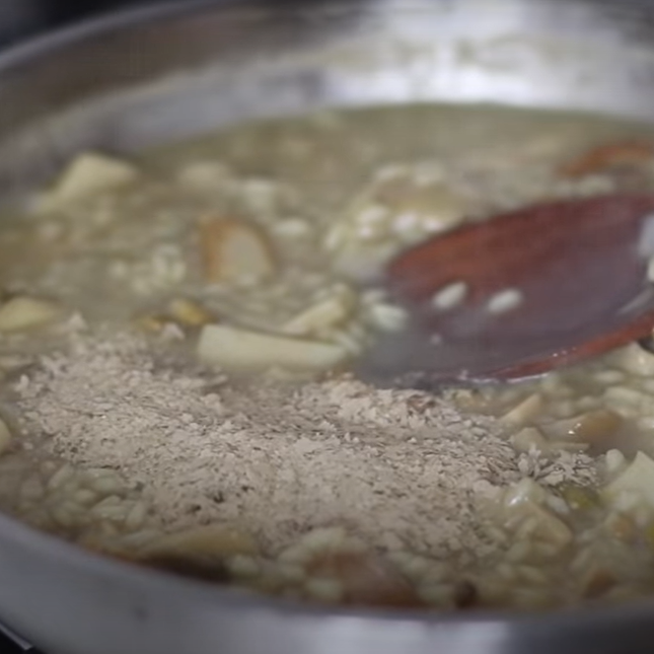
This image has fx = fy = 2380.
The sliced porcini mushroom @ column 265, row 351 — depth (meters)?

0.510 m

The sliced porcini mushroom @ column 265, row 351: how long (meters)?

0.032 m

